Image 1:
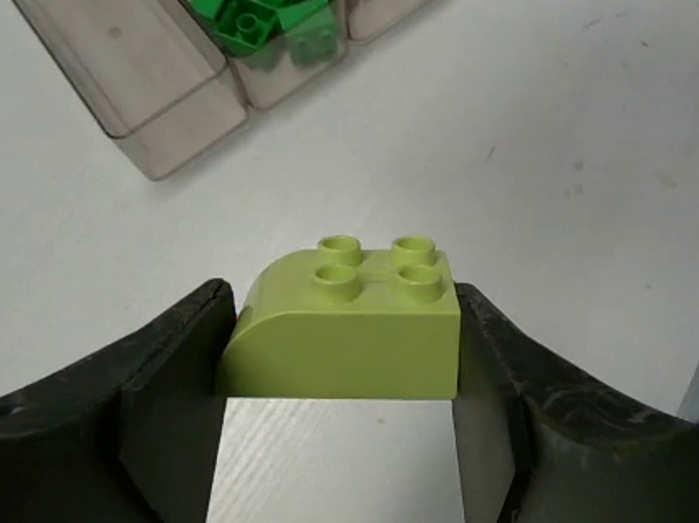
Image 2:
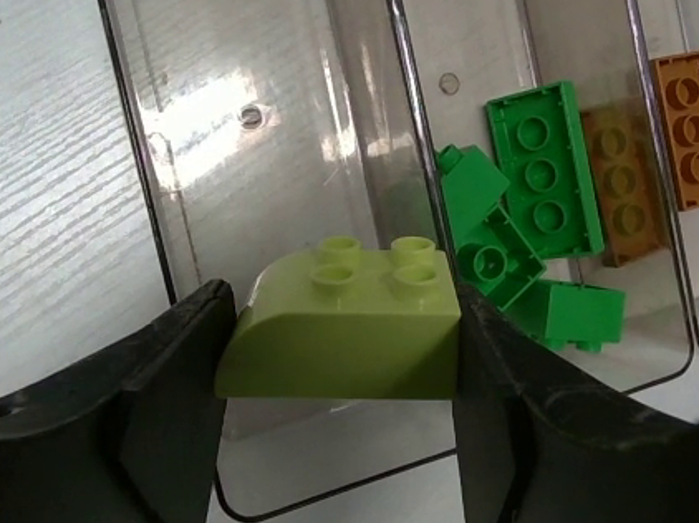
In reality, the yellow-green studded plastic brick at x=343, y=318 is 0.044m wide.
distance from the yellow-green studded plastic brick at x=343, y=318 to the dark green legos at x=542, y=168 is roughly 0.145m
